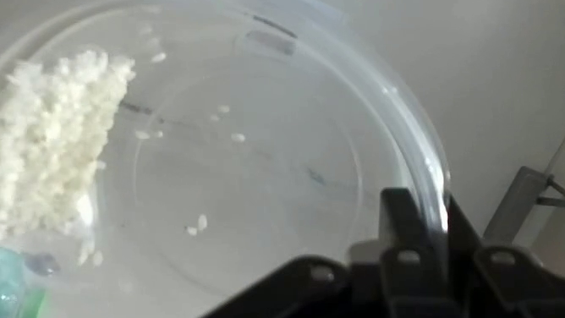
Camera-to-surface at (x=478, y=269) range? Tell me briefly.
=> Estimated at 0.4 ft.
how far the surface at (x=83, y=16) from the surface at (x=478, y=269)
Tell me briefly.
=> Just about 0.4 ft.
how far apart the surface at (x=293, y=90) and the surface at (x=518, y=190)
Tell me briefly.
=> Roughly 7.8 ft in a straight line.
Estimate how far from the lens the surface at (x=423, y=19) is. Tell me briefly.
=> It's 6.8 ft away.
What distance is the surface at (x=83, y=16) from the camera at? Tell me briefly.
=> 0.6 ft.
Straight-line distance, the surface at (x=549, y=158) to the surface at (x=423, y=19)? Tell me briefly.
=> They're about 2.5 ft apart.
the surface at (x=293, y=90) further from lens than the surface at (x=549, y=158)
(yes/no)
=> No.
